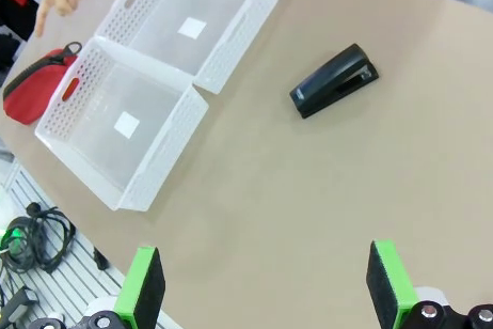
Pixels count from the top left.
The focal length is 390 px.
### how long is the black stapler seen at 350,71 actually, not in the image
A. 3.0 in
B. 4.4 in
B

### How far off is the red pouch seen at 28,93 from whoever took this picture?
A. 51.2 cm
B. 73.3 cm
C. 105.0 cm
B

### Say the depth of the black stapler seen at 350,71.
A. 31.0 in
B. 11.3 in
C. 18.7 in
C

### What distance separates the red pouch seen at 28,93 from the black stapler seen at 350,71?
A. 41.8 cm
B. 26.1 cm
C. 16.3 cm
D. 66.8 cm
D

